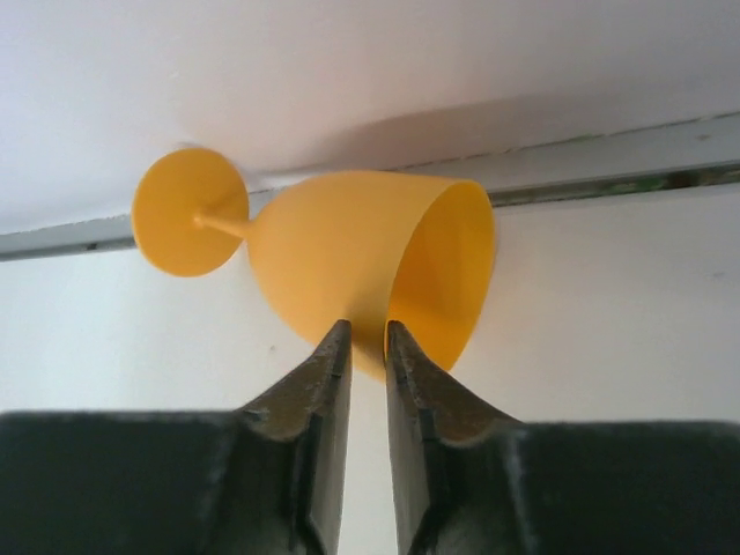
Depth to the spot at pixel column 121, row 94, please.
About 19.7 centimeters

So how far away from us is the spot at pixel column 34, row 90 in this picture?
About 19.7 centimeters

checking depth order, the spot at pixel column 66, row 437 or the spot at pixel column 330, row 446 nearer the camera?
The spot at pixel column 66, row 437

Who's closer to the camera, the spot at pixel column 384, row 111 or the spot at pixel column 138, row 192?
The spot at pixel column 384, row 111

